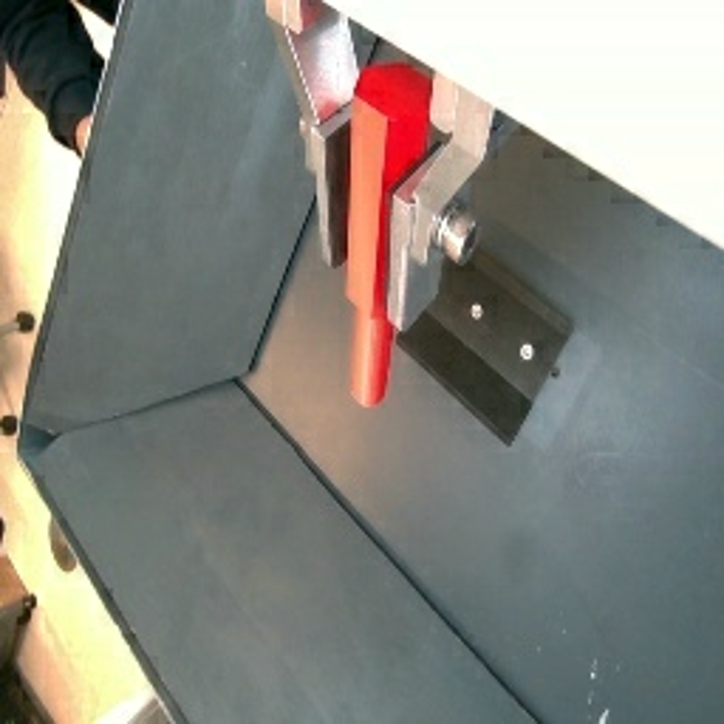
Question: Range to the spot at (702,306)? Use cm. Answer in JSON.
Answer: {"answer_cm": 33}

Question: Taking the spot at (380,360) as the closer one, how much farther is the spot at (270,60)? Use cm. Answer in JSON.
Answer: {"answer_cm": 25}

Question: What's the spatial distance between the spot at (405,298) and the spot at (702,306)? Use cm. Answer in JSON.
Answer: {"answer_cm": 32}

